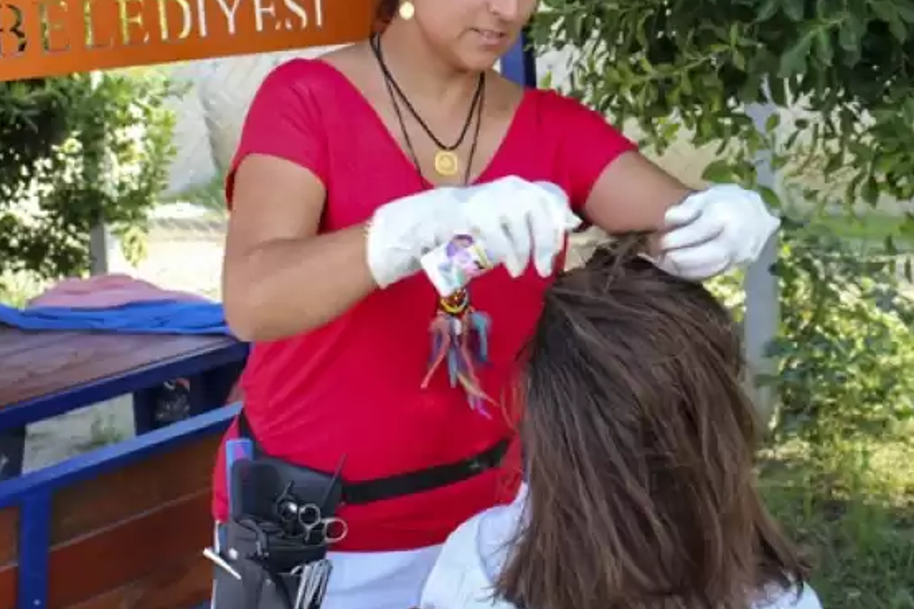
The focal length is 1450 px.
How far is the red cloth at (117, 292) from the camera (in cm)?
318.8
